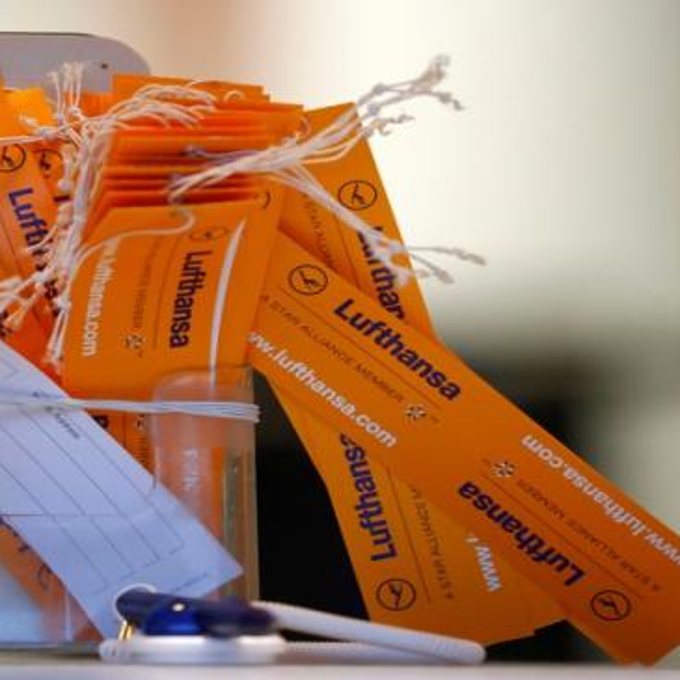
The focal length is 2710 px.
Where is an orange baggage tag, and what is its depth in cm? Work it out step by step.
Location: (423, 526)
Endpoints: (308, 116), (457, 634)
Size in the image = √((457 - 308)² + (634 - 116)²) = 539 px
Actual size ≈ 16.2 cm
Depth = focal length × actual size / size in the image = 2710 × 16.2 / 539 = 81.5 cm
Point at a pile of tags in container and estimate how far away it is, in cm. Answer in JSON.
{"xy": [146, 304], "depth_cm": 77.0}
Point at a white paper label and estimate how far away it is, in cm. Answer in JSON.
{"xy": [6, 444], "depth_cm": 76.8}
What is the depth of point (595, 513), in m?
0.79
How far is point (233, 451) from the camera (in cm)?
78.2
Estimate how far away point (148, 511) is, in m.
0.77
